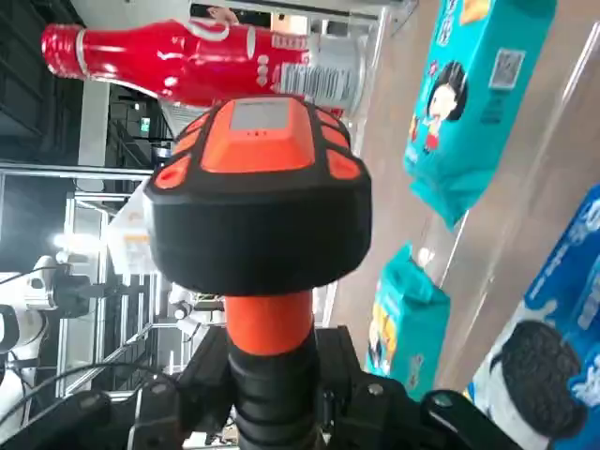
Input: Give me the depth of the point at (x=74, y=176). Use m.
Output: Maybe 1.483 m.
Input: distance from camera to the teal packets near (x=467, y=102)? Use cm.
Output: That's 16.5 cm.
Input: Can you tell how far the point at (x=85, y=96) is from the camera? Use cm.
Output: Depth: 481.8 cm.
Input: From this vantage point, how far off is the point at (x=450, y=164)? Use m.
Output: Somewhere near 0.179 m.
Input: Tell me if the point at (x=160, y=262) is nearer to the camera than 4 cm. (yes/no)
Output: No
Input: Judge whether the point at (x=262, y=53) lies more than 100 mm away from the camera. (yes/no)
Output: Yes
